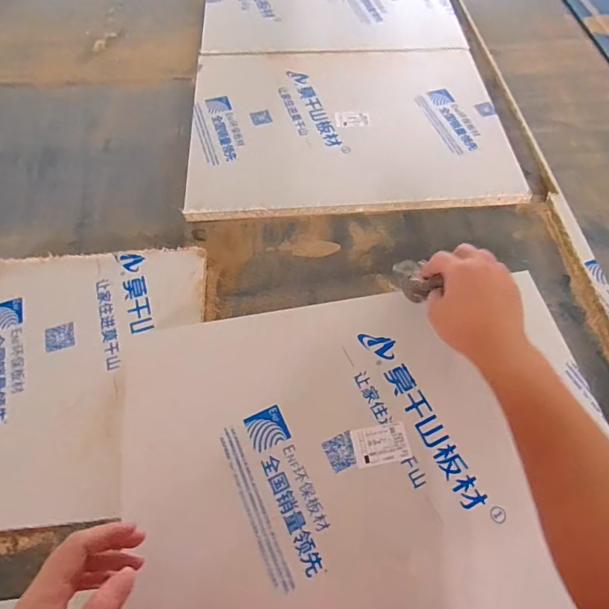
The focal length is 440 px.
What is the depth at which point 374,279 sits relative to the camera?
24.17 inches

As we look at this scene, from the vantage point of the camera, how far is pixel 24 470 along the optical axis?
49.2 centimetres

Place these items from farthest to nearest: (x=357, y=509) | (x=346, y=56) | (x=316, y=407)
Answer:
(x=346, y=56) → (x=316, y=407) → (x=357, y=509)

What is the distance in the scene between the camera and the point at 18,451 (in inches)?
19.72

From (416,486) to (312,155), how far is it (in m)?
0.532

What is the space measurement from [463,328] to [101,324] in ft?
1.456

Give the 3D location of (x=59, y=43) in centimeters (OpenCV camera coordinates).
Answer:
(-48.8, -52.4, 91.6)

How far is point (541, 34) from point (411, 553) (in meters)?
1.076

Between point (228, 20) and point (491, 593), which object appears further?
point (228, 20)

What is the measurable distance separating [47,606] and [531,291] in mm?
574

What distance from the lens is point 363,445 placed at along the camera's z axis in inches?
18.15

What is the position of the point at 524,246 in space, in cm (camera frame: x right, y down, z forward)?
(33.5, -8.8, 64.2)

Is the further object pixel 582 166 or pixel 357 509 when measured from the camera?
pixel 582 166

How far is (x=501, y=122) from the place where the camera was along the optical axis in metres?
0.757

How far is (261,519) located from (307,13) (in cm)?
98.4

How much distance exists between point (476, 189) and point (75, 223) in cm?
62.1

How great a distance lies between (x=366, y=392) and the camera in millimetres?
493

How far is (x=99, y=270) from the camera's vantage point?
2.027 ft

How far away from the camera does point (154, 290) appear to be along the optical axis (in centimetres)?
60.0

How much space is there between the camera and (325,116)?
2.536 feet

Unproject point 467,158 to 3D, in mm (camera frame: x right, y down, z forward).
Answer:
(272, -241, 710)

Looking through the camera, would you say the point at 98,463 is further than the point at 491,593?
Yes

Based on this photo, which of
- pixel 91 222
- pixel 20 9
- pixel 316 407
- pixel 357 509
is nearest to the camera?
pixel 357 509
